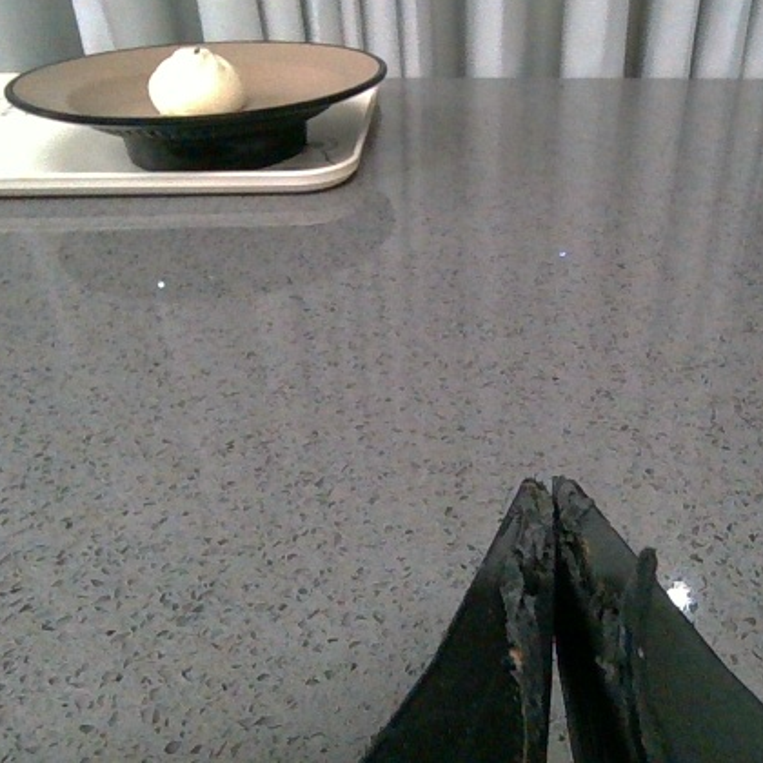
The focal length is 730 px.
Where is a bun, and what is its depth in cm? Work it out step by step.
Location: (195, 82)
Edges: (147, 84), (238, 77)
Size in the image = √((238 - 147)² + (84 - 77)²) = 91 px
Actual size ≈ 5.5 cm
Depth = focal length × actual size / size in the image = 730 × 5.5 / 91 = 44.1 cm
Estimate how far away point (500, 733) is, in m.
0.06
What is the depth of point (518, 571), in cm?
7.8
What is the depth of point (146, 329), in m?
0.28
